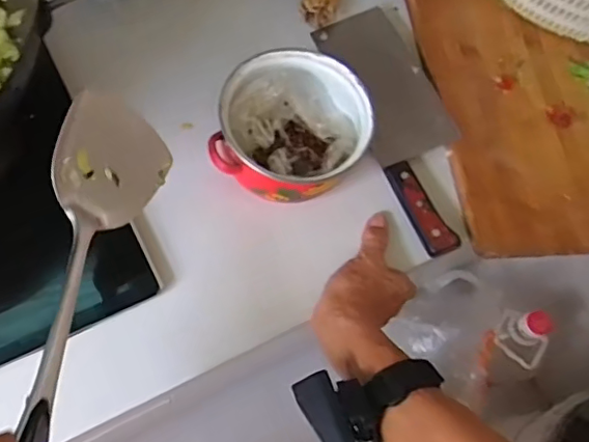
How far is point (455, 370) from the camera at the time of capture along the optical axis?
39.64 inches

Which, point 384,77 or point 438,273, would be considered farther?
point 438,273

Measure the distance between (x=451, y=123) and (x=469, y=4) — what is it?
158 mm

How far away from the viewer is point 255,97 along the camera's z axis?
551 mm

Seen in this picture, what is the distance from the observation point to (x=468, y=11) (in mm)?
687

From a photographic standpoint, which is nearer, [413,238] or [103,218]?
[103,218]

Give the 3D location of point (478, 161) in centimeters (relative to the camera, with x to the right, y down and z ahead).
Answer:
(17.4, -5.9, 61.4)

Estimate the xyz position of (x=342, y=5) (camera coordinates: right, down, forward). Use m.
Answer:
(0.049, -0.240, 0.671)

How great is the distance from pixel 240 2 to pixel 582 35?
364mm

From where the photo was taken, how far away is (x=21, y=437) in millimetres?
325

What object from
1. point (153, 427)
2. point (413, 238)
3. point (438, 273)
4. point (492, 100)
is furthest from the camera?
point (438, 273)

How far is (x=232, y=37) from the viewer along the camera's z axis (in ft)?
2.09

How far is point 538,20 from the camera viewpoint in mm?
679

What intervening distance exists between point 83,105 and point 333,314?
0.26 meters

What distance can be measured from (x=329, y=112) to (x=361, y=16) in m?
0.14

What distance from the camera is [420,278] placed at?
1.39 m

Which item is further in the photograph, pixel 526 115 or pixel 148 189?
pixel 526 115

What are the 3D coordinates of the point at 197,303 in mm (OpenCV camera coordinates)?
(-108, 89, 627)

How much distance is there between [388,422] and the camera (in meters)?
0.43

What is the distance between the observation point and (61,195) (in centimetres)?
40.5

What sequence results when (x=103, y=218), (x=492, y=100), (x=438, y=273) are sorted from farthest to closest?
(x=438, y=273)
(x=492, y=100)
(x=103, y=218)

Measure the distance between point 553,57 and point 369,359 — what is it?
41.3 centimetres

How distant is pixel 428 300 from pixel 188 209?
910 millimetres
